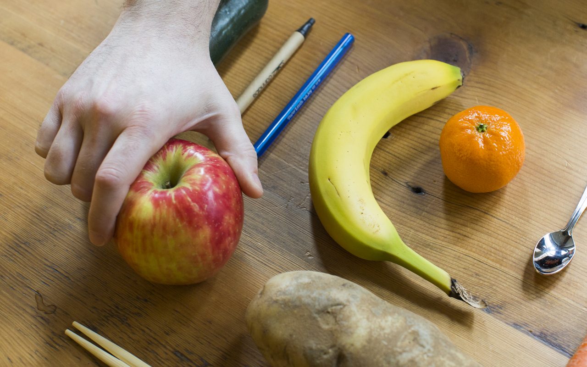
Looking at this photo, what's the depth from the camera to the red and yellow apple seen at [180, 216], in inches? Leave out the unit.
15.9

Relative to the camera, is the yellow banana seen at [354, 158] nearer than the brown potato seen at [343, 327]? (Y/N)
N.

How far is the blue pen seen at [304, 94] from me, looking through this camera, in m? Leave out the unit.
0.528

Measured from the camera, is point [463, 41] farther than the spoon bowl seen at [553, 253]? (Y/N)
Y.

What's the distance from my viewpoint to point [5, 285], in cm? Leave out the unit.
46.1

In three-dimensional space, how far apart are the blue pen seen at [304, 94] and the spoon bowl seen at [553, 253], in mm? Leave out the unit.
210

